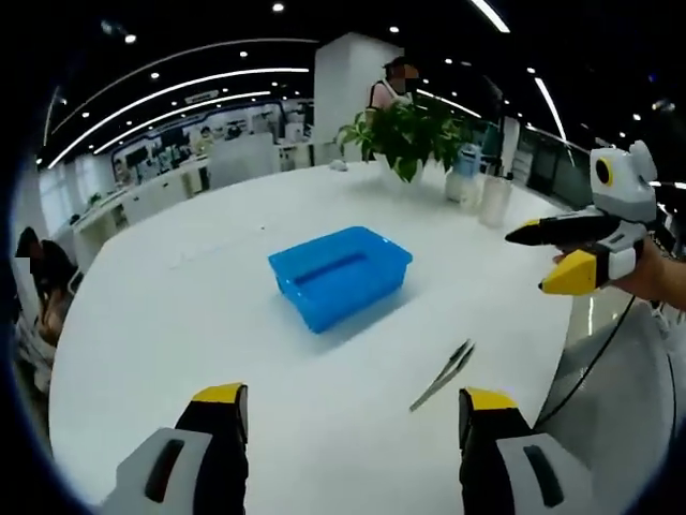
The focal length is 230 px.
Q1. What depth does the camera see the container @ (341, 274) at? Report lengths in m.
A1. Depth: 0.360 m.

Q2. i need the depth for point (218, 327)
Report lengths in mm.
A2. Its depth is about 267 mm.

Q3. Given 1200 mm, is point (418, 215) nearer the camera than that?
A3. Yes.

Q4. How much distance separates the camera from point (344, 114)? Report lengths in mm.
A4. Somewhere near 2251 mm.

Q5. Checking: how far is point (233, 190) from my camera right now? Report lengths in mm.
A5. Roughly 772 mm from the viewpoint.

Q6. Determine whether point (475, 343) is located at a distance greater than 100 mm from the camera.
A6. Yes.

